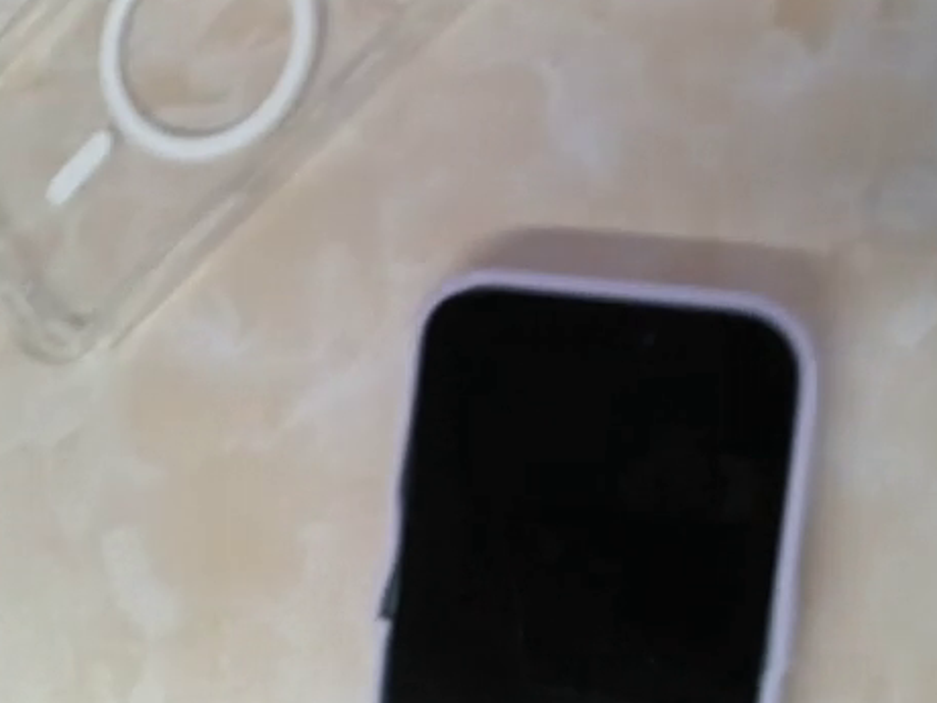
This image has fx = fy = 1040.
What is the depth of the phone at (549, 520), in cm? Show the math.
Actual span ≈ 7.2 cm
Edges: (402, 507), (798, 542)
Span in the image = sqrt((798 - 402)^2 + (542 - 507)^2) = 398 px
Depth = focal length * actual span / span in the image = 1040 * 7.2 / 398 = 18.8 cm
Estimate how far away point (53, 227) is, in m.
0.230
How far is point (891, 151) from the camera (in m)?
0.185
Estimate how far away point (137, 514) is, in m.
0.218
